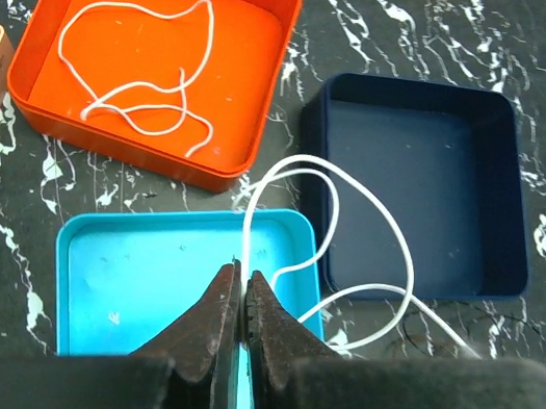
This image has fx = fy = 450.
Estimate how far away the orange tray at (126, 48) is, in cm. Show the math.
Real size: about 19.8 cm
Opposite edges: (35, 10), (273, 88)
Size in the image = sqrt((273 - 35)^2 + (88 - 10)^2) = 250 px
Distance from the camera = focal length * real size / size in the image = 450 * 19.8 / 250 = 35.6 cm
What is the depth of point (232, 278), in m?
0.125
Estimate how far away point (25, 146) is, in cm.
35.7
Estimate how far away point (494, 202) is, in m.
0.417
